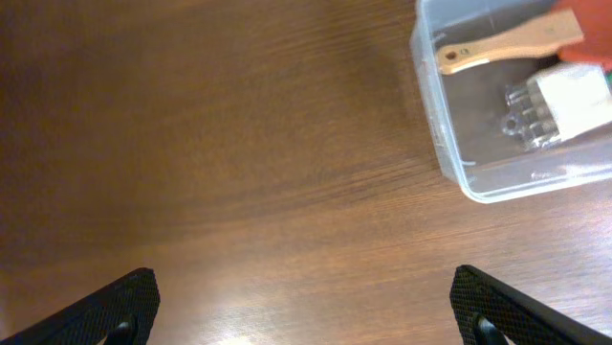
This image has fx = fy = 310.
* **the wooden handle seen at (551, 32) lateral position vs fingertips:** right 9 in
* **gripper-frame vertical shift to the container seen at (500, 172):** down 3 in
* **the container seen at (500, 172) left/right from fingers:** right 8 in
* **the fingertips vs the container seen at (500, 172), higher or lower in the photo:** lower
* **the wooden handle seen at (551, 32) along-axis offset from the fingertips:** 10 in
